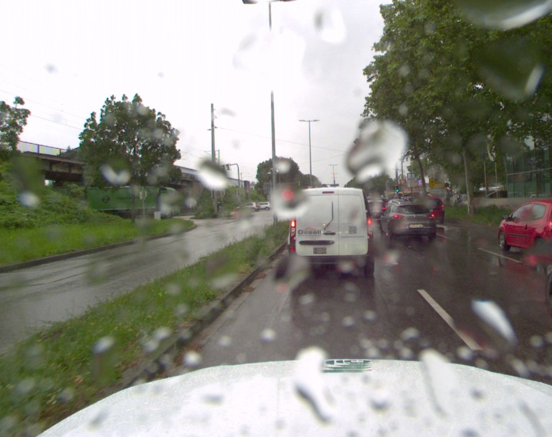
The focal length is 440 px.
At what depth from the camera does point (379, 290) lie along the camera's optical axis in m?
8.03

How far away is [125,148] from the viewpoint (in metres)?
30.0

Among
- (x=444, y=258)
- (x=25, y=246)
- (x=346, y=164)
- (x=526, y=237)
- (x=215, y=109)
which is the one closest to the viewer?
(x=346, y=164)

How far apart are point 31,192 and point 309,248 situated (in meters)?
28.5

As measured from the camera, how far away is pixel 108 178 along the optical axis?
29492mm

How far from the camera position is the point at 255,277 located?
28.8 ft

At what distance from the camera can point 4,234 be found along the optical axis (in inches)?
869

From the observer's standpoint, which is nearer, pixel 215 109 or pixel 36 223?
pixel 36 223

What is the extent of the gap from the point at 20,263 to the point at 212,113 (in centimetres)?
3905

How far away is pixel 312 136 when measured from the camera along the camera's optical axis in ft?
27.4

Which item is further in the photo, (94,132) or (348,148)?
(94,132)

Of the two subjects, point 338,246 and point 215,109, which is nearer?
point 338,246

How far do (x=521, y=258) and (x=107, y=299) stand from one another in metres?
9.09

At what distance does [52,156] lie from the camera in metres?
46.4

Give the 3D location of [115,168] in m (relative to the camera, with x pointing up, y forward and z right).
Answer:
(3.52, 31.93, -10.93)

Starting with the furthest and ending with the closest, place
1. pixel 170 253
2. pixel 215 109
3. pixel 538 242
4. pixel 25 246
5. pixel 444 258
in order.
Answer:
pixel 215 109 → pixel 444 258 → pixel 25 246 → pixel 170 253 → pixel 538 242

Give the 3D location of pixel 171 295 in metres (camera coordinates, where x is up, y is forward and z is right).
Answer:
(-1.03, 6.30, -1.39)

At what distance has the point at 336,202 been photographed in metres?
8.38

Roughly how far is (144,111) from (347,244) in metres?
25.5

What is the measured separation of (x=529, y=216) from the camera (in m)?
10.4

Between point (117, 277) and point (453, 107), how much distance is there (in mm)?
22361

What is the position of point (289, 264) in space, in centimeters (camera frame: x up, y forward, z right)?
(-85, 836, 31)

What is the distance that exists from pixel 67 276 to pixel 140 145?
62.3ft
